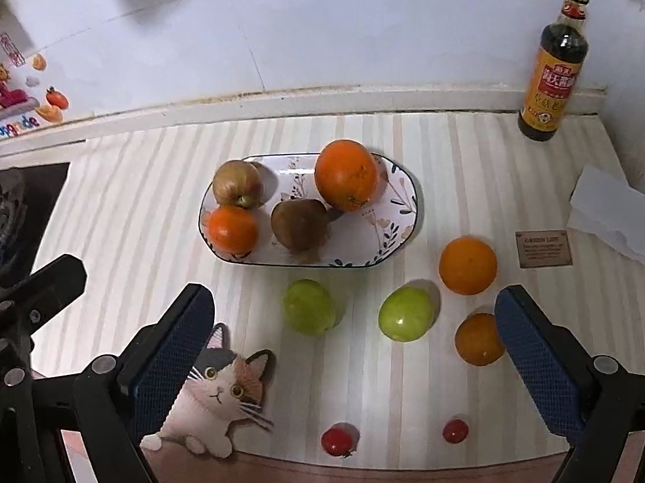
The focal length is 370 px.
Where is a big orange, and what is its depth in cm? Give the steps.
Pixel: (347, 170)
Opposite edges: (322, 151), (371, 200)
Span in the image = sqrt((371 - 322)**2 + (200 - 151)**2) = 69 px
Actual span ~ 7.9 cm
Distance from the camera = focal length * actual span / span in the image = 370 * 7.9 / 69 = 42.4 cm
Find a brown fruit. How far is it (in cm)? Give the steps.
Pixel: (298, 221)
Opposite edges: (271, 225), (328, 225)
Span in the image = 328 - 271 = 57 px
Actual span ~ 6.2 cm
Distance from the camera = focal length * actual span / span in the image = 370 * 6.2 / 57 = 40.2 cm
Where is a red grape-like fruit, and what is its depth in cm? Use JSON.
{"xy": [455, 430], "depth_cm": 28.8}
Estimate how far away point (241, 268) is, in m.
0.427
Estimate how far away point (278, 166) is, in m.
0.484
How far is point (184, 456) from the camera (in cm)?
29.9
